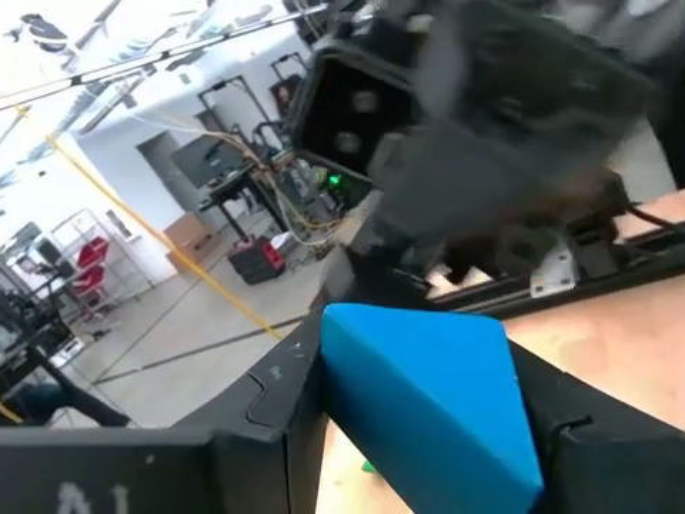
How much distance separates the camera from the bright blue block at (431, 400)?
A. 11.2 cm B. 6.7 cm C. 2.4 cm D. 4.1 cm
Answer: B
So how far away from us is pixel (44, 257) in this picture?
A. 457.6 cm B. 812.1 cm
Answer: A
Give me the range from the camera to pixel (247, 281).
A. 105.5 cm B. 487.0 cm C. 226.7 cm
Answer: B
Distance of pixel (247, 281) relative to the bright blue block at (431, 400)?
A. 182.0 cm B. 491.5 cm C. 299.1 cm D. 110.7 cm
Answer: B
